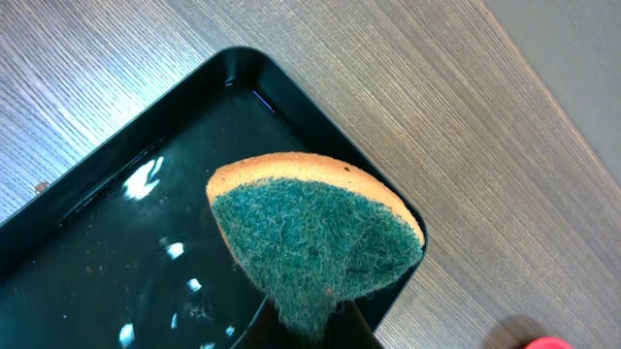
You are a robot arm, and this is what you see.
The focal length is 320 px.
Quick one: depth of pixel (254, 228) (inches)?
2.9in
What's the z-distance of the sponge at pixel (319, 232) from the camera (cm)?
7.3cm
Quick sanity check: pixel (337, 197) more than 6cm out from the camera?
yes
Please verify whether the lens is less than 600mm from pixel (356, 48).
yes
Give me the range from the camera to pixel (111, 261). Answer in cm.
18.6cm
